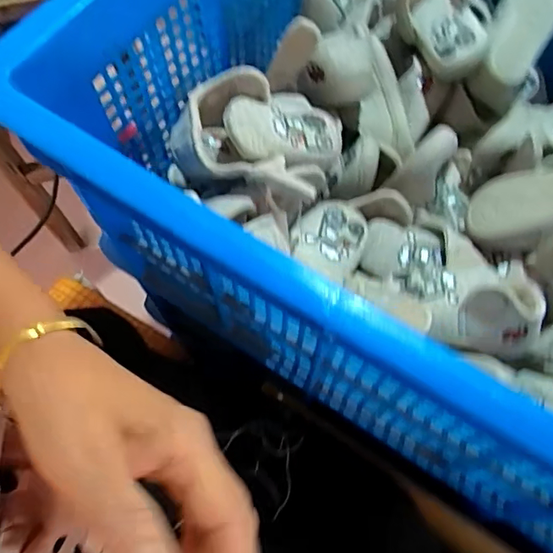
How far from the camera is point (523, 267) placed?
1.674ft

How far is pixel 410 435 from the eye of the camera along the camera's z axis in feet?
1.372

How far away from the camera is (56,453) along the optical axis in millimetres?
184

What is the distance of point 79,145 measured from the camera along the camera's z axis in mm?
304

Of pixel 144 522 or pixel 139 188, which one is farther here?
pixel 139 188

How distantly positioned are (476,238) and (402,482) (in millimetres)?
254

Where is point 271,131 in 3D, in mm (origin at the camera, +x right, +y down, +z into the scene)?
(-3, -125, 449)

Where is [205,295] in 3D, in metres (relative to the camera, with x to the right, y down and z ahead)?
(-0.056, 0.016, 0.408)

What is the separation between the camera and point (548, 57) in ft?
2.440

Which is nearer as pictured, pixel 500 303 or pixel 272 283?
pixel 272 283

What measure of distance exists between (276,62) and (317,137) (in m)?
0.115

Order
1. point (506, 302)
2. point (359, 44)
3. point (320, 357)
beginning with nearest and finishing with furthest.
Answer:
1. point (320, 357)
2. point (506, 302)
3. point (359, 44)

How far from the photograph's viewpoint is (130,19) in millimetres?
395

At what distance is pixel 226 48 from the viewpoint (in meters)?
0.515

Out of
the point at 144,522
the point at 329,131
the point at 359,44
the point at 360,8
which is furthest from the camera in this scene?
the point at 360,8

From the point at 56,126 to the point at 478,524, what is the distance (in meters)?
0.472

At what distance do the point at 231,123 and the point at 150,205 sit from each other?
0.576 ft

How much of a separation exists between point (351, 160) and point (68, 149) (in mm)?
310

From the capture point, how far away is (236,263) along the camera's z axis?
0.276 m

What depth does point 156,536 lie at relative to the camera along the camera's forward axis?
0.586 feet

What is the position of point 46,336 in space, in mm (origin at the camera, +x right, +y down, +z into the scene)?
(-102, 27, 227)

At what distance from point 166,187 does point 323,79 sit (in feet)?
1.036
